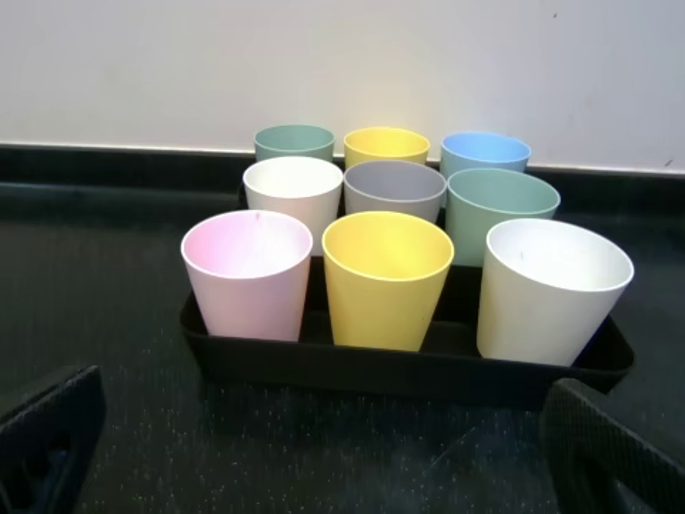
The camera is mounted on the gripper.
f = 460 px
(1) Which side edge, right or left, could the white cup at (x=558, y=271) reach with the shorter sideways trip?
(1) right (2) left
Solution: 1
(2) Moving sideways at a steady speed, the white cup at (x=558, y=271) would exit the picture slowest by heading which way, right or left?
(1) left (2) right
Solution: 1
